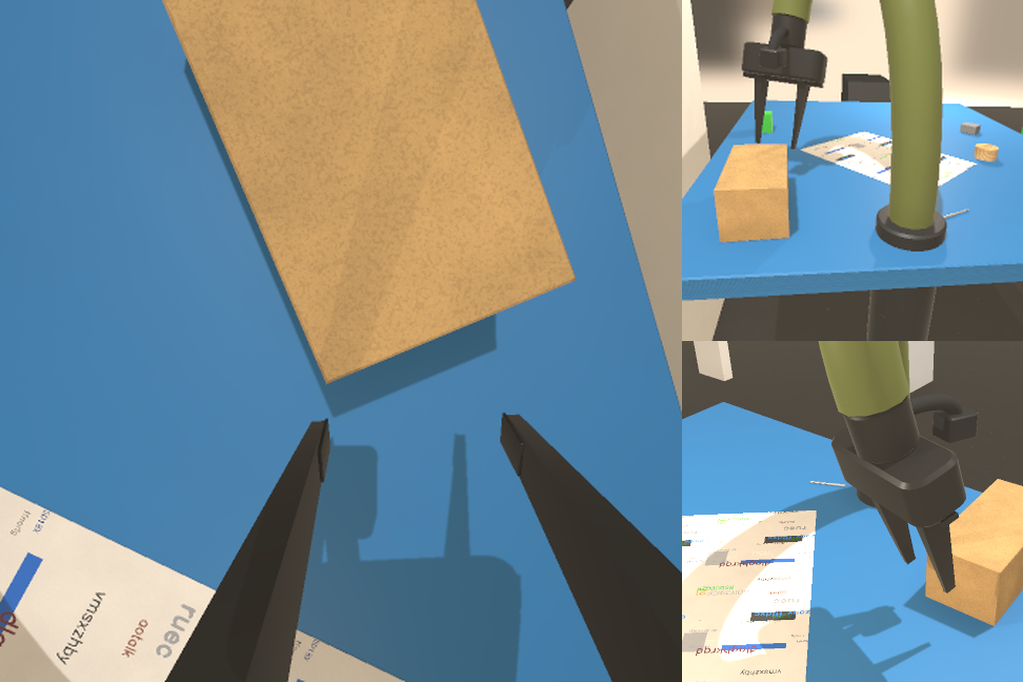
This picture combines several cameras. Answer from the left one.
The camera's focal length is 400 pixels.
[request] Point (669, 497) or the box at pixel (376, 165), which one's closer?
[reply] The box at pixel (376, 165)
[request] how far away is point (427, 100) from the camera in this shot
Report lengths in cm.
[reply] Approx. 11.0 cm
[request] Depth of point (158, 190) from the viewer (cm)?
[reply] Approx. 18.4 cm
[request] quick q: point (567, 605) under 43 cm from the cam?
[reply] Yes
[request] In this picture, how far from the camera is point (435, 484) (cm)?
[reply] Approx. 18.8 cm
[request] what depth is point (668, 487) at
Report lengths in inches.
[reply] Approx. 7.2 in
